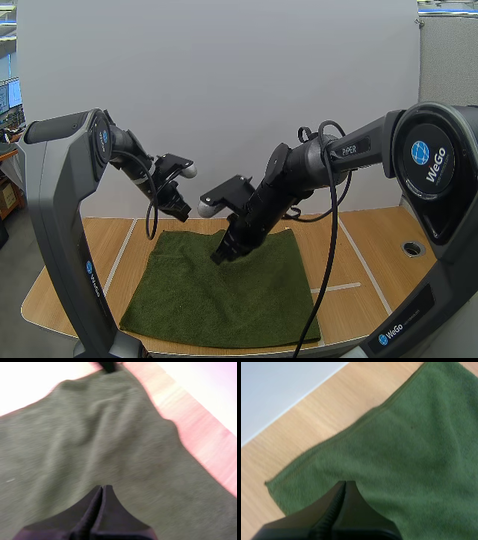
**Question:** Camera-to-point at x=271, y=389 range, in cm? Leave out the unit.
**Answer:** 22.7

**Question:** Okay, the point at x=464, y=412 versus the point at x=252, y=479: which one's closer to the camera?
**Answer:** point at x=252, y=479

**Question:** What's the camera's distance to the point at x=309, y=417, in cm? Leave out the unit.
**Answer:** 22.5

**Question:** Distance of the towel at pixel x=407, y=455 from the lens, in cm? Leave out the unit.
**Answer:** 21.8

